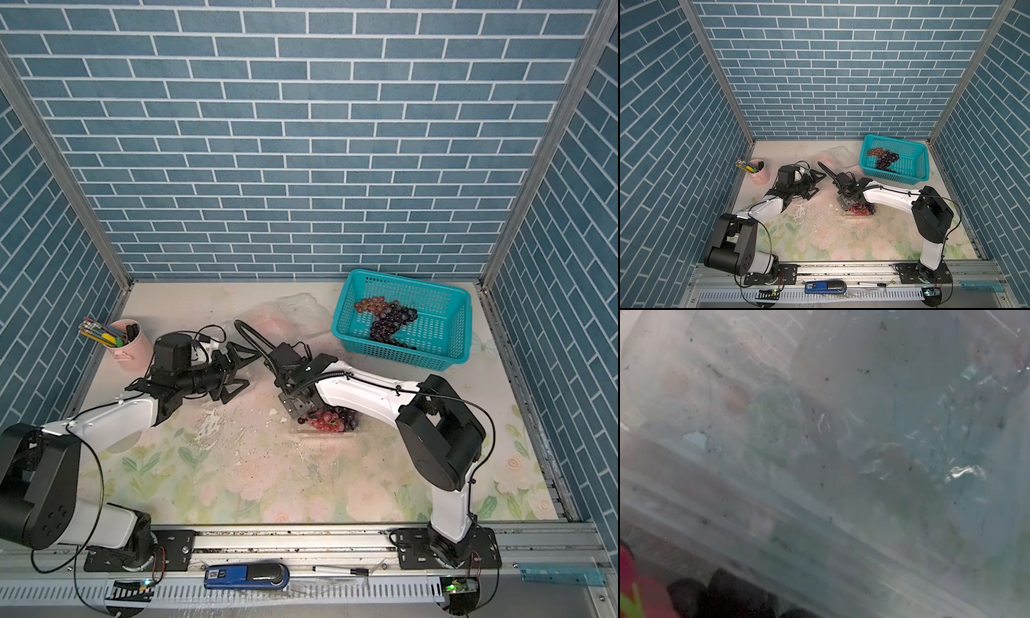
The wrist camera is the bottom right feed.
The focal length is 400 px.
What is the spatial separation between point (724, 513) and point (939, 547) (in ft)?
0.329

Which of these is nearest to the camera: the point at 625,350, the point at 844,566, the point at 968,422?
the point at 625,350

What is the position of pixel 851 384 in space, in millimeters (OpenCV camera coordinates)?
(9, -30, 163)

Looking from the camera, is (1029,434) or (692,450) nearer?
(692,450)

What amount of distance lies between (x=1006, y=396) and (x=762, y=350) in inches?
4.70

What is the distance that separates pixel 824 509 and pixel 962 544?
7.3cm

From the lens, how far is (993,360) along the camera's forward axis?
19.8 centimetres

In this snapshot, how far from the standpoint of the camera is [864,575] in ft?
0.590

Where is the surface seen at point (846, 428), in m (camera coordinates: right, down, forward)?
(0.007, -0.014, 0.165)

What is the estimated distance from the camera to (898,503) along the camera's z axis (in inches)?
7.20

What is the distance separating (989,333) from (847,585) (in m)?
0.119

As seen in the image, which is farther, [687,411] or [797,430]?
[797,430]

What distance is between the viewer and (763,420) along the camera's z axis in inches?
5.76

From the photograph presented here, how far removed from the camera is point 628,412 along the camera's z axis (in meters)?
0.120

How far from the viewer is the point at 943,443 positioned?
19.1 centimetres

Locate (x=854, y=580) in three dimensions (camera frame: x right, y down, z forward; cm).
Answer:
(0.9, 4.3, 17.7)

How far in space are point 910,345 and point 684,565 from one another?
0.395ft

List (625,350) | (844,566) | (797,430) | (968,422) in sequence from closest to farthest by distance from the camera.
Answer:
(625,350) → (797,430) → (844,566) → (968,422)

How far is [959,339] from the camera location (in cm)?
18.7

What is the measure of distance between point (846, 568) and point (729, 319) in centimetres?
10.3

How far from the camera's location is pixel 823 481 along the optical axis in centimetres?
16.3

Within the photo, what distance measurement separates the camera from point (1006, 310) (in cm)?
19.8
